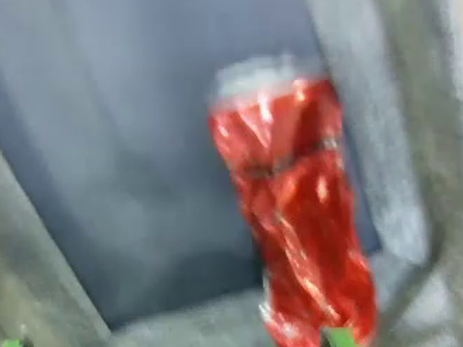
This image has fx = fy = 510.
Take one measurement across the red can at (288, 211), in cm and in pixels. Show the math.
Physical size ~ 4.9 cm
Endpoints: (248, 223), (352, 193)
Size in pixels = sqrt((352 - 248)**2 + (223 - 193)**2) = 108 px
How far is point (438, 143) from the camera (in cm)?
18.4
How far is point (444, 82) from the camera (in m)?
0.154
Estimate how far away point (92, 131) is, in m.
0.234
